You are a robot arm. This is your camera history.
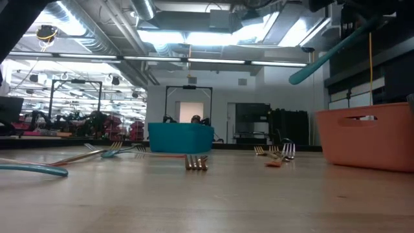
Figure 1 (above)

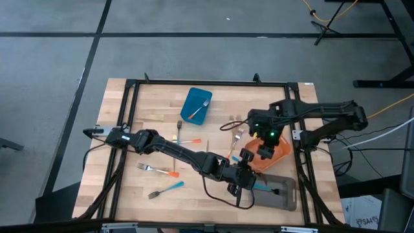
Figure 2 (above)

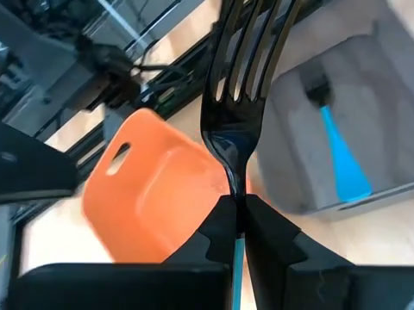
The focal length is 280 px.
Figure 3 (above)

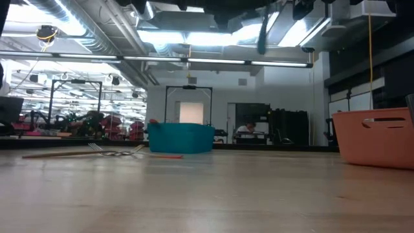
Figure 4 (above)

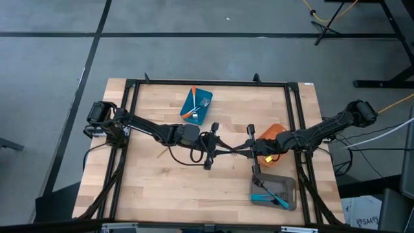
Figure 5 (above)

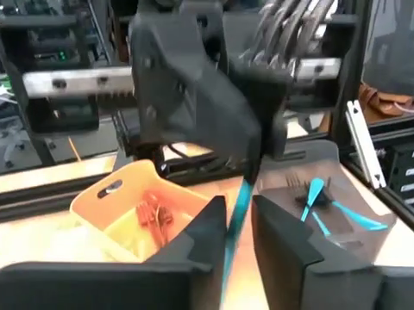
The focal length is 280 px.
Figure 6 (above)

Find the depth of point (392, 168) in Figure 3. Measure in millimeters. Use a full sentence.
Judging by eye, point (392, 168) in Figure 3 is 230 millimetres from the camera.
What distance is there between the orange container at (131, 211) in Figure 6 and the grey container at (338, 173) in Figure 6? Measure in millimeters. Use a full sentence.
A string stretched from the orange container at (131, 211) in Figure 6 to the grey container at (338, 173) in Figure 6 would measure 333 millimetres.
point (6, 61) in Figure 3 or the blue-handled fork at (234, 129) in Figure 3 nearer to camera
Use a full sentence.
Of point (6, 61) in Figure 3 and the blue-handled fork at (234, 129) in Figure 3, the camera is closer to the blue-handled fork at (234, 129) in Figure 3.
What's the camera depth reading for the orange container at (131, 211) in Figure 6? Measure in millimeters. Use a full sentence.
The depth of the orange container at (131, 211) in Figure 6 is 455 millimetres.
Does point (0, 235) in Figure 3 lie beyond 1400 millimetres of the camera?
Yes
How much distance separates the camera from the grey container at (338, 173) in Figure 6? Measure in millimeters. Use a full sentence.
The grey container at (338, 173) in Figure 6 lies at roughly 425 millimetres from the camera.
